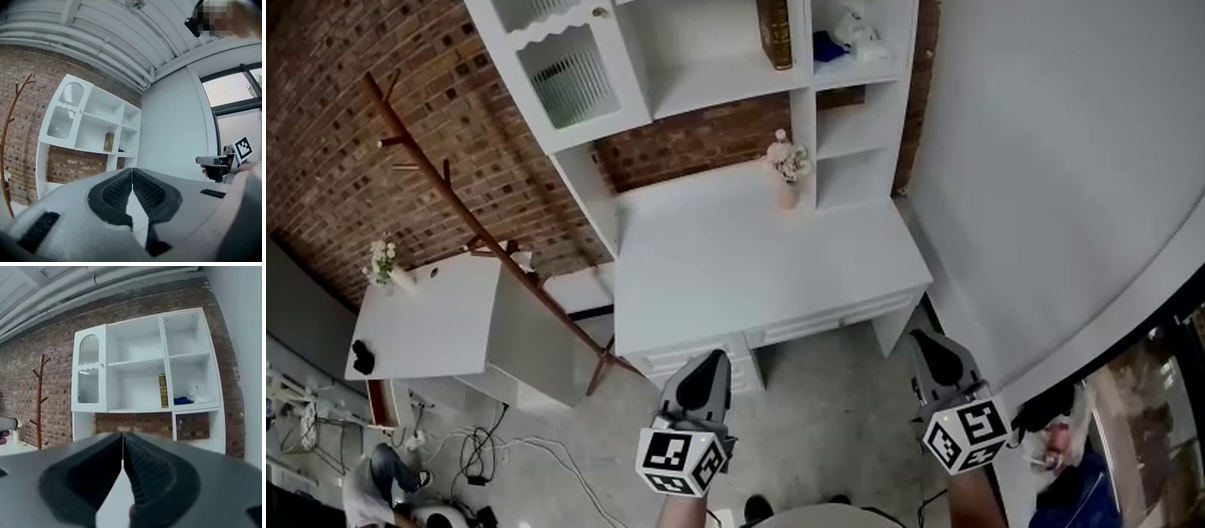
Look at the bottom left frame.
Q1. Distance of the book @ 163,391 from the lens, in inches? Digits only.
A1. 33.2

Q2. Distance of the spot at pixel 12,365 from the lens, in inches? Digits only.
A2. 66.5

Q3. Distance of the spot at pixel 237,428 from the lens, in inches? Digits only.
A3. 35.7

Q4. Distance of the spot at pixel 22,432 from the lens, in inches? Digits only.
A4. 60.5

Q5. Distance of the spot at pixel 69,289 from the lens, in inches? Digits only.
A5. 40.3

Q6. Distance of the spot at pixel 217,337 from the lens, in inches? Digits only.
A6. 37.2

